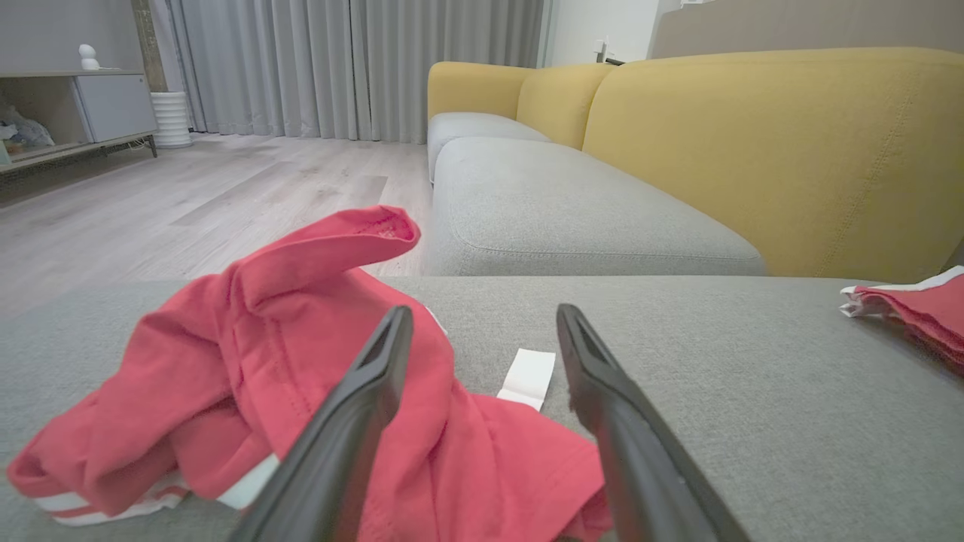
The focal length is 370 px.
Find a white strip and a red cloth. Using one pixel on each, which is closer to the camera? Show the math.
White strip: at (523, 390), depth ≈ 21.4 cm
Red cloth: at (486, 475), depth ≈ 15.0 cm
Compare the depths: 15.0 < 21.4
Closer: red cloth
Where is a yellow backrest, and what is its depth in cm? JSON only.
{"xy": [801, 141], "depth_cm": 62.2}
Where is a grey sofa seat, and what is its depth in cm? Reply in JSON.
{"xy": [540, 213], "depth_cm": 61.1}
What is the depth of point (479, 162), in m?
0.923
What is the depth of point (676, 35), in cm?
141.2
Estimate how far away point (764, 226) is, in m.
0.690
